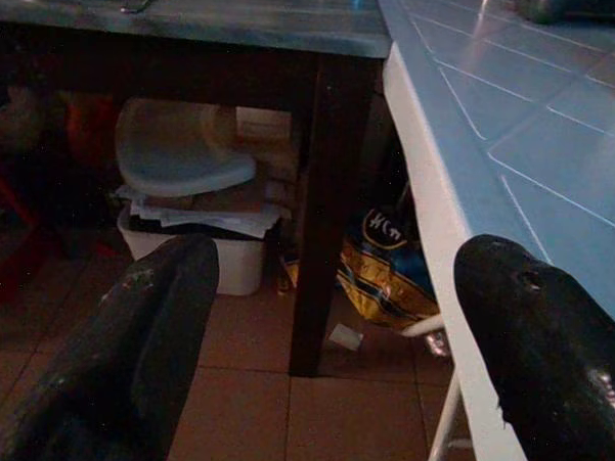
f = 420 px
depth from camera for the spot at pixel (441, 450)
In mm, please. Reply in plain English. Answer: The z-distance from the camera to the spot at pixel (441, 450) is 631 millimetres.
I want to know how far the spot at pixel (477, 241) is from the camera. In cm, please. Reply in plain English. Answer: Seen from the camera, the spot at pixel (477, 241) lies at a depth of 10.2 centimetres.
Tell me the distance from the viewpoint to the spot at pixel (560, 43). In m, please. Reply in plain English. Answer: The z-distance from the camera to the spot at pixel (560, 43) is 0.428 metres.
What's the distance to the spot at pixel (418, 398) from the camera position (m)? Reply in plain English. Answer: The z-distance from the camera to the spot at pixel (418, 398) is 0.821 metres.
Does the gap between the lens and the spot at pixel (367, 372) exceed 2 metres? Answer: no
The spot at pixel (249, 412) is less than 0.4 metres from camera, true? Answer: no
